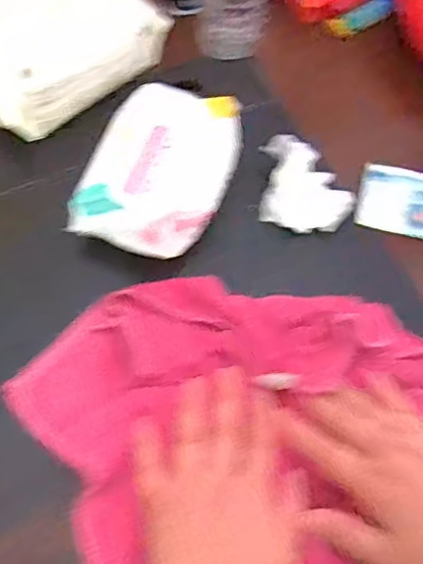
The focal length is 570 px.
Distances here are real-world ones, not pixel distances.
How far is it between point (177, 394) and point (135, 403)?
0.105 ft

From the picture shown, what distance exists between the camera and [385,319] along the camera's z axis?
0.46 metres

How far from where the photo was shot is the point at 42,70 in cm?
49.8

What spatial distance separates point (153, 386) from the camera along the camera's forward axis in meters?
0.42

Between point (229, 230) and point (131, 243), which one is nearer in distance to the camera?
point (131, 243)

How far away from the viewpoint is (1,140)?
55.8 centimetres

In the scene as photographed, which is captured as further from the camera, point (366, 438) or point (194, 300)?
point (194, 300)

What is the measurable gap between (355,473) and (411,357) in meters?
0.11

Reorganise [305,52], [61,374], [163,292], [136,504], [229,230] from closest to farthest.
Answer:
1. [136,504]
2. [61,374]
3. [163,292]
4. [229,230]
5. [305,52]

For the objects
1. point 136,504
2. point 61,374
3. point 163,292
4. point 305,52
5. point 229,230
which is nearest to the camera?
point 136,504

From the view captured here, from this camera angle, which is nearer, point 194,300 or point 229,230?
point 194,300

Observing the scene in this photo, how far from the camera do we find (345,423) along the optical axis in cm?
40.5

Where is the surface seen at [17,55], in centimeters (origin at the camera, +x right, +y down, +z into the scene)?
(-17.0, -19.7, 49.6)

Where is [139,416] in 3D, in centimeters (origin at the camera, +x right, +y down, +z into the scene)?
(-5.3, 9.8, 41.2)

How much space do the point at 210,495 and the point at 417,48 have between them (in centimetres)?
49.3

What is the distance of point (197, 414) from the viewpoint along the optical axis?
16.41 inches

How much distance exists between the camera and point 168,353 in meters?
0.44

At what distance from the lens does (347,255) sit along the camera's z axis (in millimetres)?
517

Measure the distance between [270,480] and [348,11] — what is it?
0.49 m

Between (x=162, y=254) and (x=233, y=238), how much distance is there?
4.34 inches

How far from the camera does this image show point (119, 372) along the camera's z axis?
1.395 feet

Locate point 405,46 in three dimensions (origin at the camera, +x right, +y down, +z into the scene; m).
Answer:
(0.202, -0.246, 0.619)

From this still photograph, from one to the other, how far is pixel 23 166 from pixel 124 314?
0.22 metres
